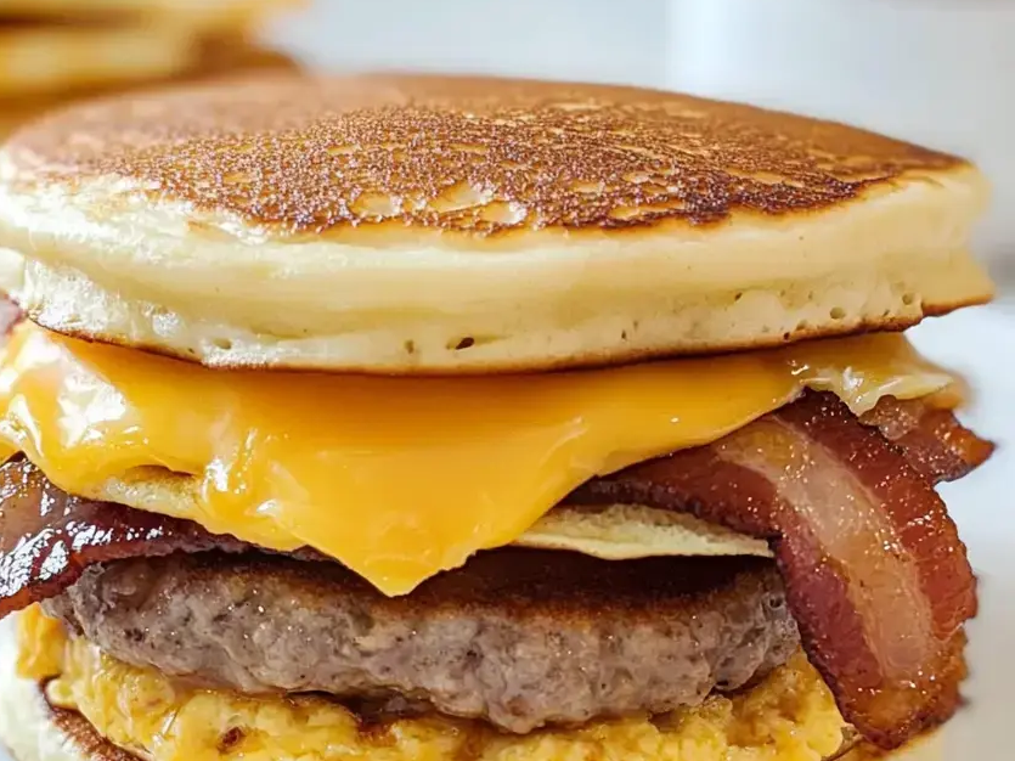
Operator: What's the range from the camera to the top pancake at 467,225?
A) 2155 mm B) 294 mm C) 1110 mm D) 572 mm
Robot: B)
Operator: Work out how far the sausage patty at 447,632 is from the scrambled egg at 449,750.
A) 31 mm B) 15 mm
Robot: B)
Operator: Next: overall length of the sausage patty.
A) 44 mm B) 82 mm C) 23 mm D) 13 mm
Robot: B)
